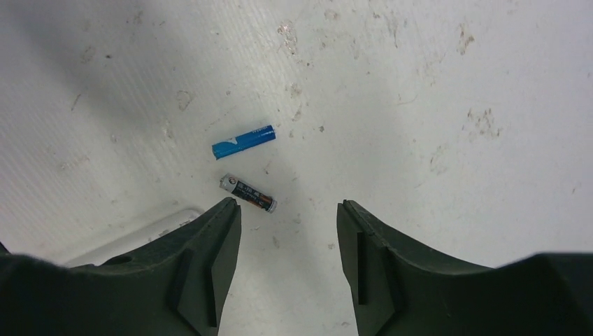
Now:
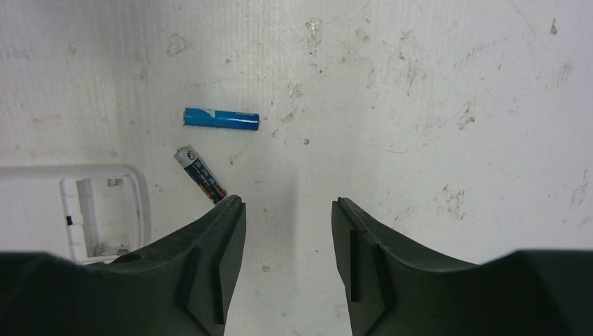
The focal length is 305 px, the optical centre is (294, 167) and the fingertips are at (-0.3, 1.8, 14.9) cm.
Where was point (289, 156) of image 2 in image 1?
[312, 147]
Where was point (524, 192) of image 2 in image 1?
[557, 83]
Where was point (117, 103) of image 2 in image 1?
[161, 164]
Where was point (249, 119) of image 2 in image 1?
[266, 131]
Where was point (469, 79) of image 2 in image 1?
[452, 3]
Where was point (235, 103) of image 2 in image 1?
[248, 124]
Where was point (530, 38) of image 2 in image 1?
out of view
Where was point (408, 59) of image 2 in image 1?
[383, 15]
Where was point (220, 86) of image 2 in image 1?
[231, 115]
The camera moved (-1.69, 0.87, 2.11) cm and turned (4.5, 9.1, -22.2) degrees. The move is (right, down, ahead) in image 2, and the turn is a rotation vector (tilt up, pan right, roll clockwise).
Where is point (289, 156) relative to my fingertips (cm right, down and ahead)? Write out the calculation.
Same point in image 1: (312, 147)
Lens distortion: small
Corrected for the turn = (312, 147) rotated by (-4.5, -9.1, 22.2) degrees = (266, 169)
Disparity in x = 266 - 289 = -23 px
Pixels from centre = 266 - 294 = -28 px
Depth = (focal length * move right - pixels from centre * move ahead) / disparity = (305 * (-1.69) - (-28) * 2.11) / (-23) = (-515.45 - (-59.08)) / (-23) = -456.37 / (-23) = 19.8 cm
Right of the camera = (x - centre x) * depth / focal length = (289 - 294) * 19.8 / 305 = -0.3 cm
Down from the camera = (y - centre y) * depth / focal length = (156 - 167) * 19.8 / 305 = -0.7 cm
From the fingertips = (right, down, depth) - fingertips = (-0.3, -0.7, 19.8) - (-0.3, 1.8, 14.9) = (0.0, -2.5, 4.9) cm
Between the fingers? no
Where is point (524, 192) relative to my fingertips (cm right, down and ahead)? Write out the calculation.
Same point in image 1: (557, 83)
Lens distortion: small
Corrected for the turn = (557, 83) rotated by (-4.5, -9.1, 22.2) degrees = (488, 200)
Disparity in x = 488 - 524 = -36 px
Pixels from centre = 488 - 294 = 194 px
Depth = (focal length * move right - pixels from centre * move ahead) / disparity = (305 * (-1.69) - 194 * 2.11) / (-36) = (-515.45 - 409.34) / (-36) = -924.79 / (-36) = 25.7 cm
Right of the camera ~ 19.7 cm
Down from the camera ~ 2.2 cm
From the fingertips = (right, down, depth) - fingertips = (19.7, 2.2, 25.7) - (-0.3, 1.8, 14.9) = (20.0, 0.4, 10.8) cm
Between the fingers? no
